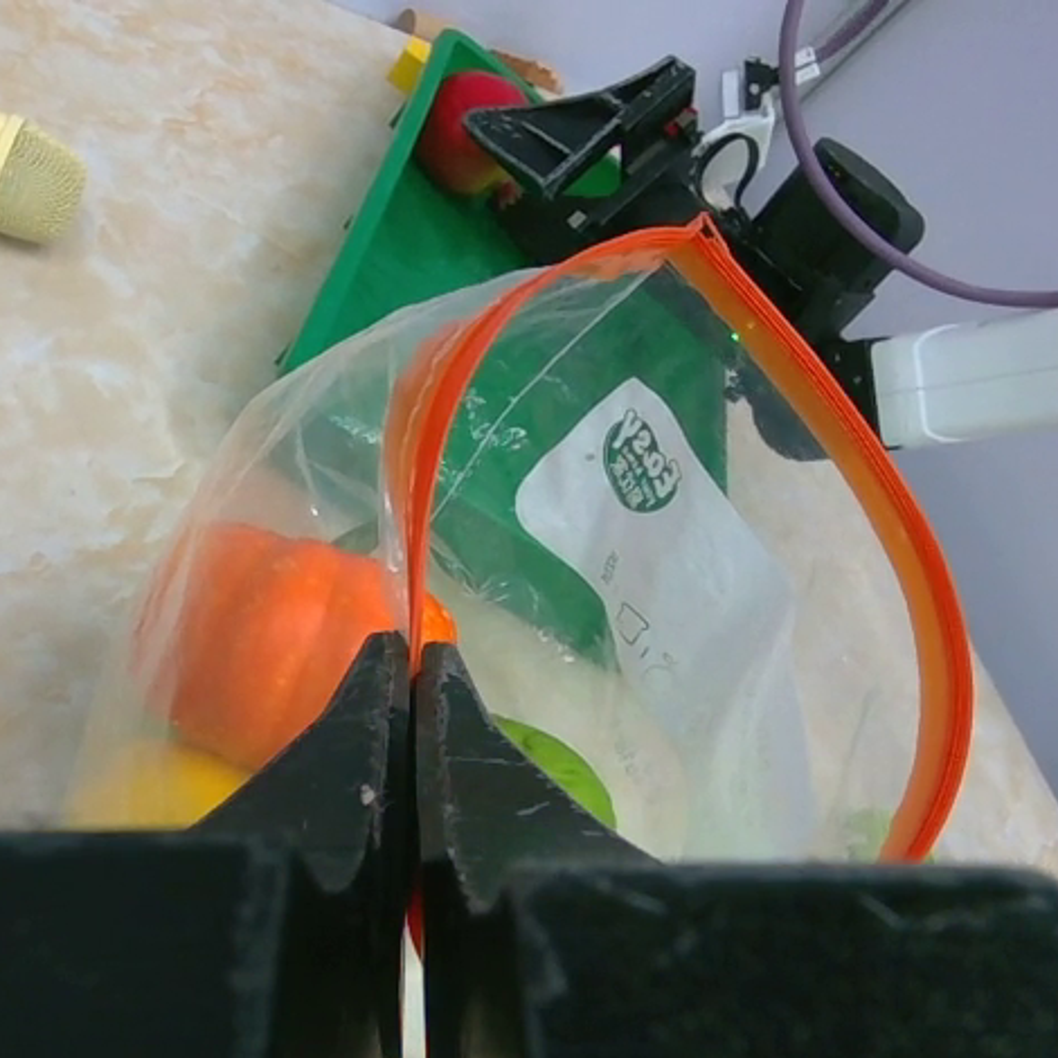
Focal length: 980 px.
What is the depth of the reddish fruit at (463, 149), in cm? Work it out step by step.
Real size ≈ 7.2 cm
Edges: (452, 192), (484, 73)
Apparent size = √((484 − 452)² + (192 − 73)²) = 123 px
Distance = focal length × real size / apparent size = 980 × 7.2 / 123 = 57.4 cm
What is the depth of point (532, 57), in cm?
82.3
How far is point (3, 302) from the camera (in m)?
0.40
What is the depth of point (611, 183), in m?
0.56
